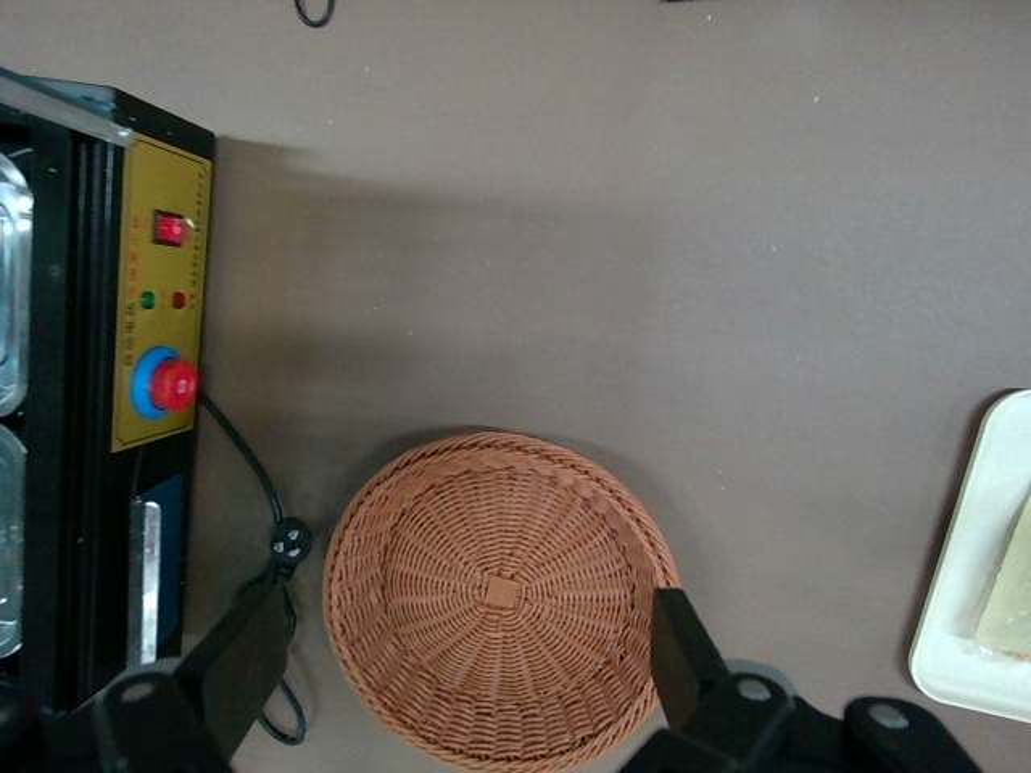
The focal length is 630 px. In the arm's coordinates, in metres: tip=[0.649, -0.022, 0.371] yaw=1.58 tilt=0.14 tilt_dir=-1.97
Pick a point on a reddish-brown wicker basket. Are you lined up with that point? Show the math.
Reddish-brown wicker basket: at (495, 567)
Where the gripper would land: (560, 409)
Gap right in the image ≈ -0.055 m
Gap up in the image ≈ -0.134 m
Image right, in the arm's axes = (cos(yaw), sin(yaw)) = (cos(1.58), sin(1.58)) = (-0.009, 1.000)
Image up, in the arm's axes = (-sin(yaw), cos(yaw)) = (-1.000, -0.009)
Move = gap right × image right + gap up × image up = -0.055 × (-0.009, 1.000) + (-0.134) × (-1.000, -0.009) = (0.134, -0.054) m
Goal = tip + move = (0.649, -0.022) + (0.134, -0.054) = (0.783, -0.076) m
Distance to move = √(0.134² + (-0.054)²) = 0.144 m
Lined up (within 0.02 m)? 0.144 ≥ 0.02, so no
